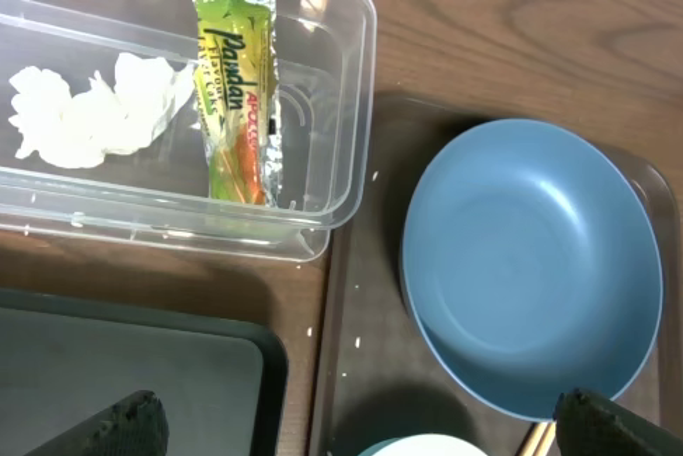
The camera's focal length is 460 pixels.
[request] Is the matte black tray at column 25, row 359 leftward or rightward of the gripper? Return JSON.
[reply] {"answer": "left"}
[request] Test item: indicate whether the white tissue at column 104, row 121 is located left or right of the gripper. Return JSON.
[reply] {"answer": "left"}
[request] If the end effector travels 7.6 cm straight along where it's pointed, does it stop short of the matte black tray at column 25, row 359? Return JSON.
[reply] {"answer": true}
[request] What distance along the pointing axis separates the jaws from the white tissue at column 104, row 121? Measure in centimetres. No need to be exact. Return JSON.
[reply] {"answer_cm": 19}
